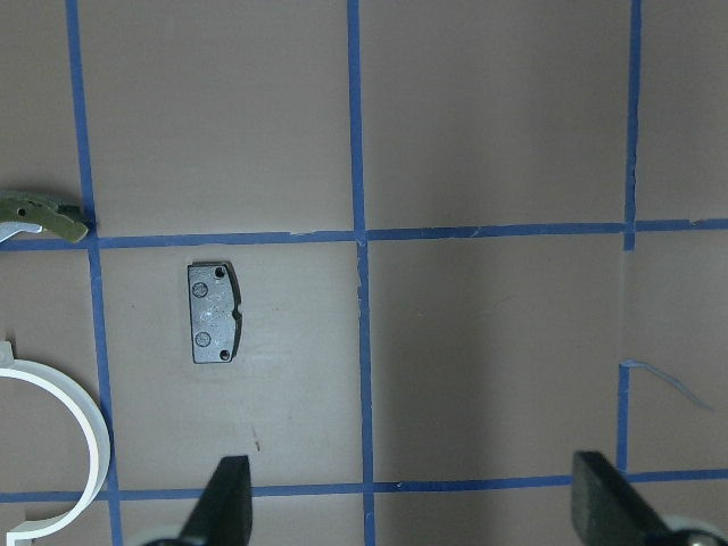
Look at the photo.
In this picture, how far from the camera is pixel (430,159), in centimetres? Maybe 46.5 cm.
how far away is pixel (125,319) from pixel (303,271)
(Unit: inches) They're about 6.6 in apart.
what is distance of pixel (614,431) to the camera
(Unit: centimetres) Approximately 49.7 cm.
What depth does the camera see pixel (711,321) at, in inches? That's 19.2 in.
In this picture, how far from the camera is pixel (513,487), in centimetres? Approximately 50.2 cm.
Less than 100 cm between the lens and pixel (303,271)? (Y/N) Y
